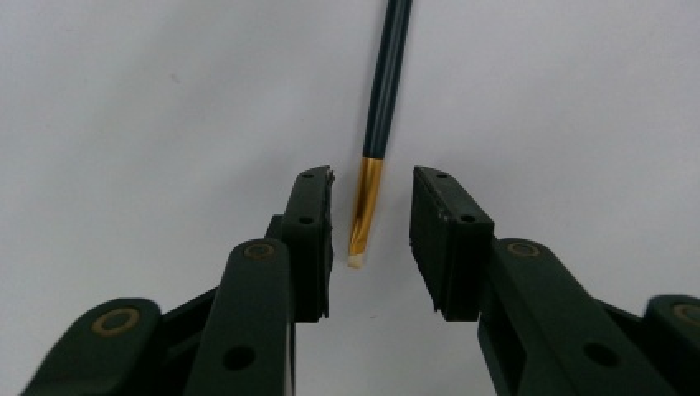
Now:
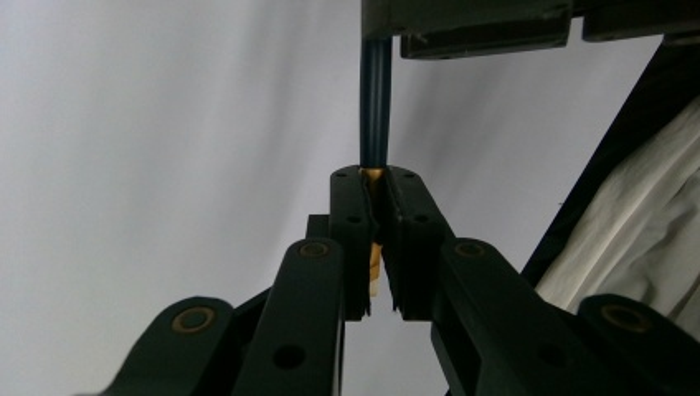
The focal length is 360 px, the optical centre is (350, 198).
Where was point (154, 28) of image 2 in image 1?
out of view
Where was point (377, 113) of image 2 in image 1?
moved
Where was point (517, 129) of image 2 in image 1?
out of view
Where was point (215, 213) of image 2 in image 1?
[558, 115]
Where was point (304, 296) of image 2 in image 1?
on the gripper
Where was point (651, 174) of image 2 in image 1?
out of view
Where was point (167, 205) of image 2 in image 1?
[512, 74]
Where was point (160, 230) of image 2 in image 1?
[481, 104]
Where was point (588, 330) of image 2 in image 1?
on the gripper
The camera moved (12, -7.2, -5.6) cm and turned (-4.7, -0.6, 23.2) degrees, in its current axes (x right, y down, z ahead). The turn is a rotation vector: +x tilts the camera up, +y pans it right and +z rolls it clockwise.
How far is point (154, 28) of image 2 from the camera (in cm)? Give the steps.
Match in image 1: out of view, so can't triangulate
Estimated depth ≈ 14.6 cm
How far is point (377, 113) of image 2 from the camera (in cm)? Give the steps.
Match in image 1: it moved, so can't triangulate
Estimated depth ≈ 8.7 cm
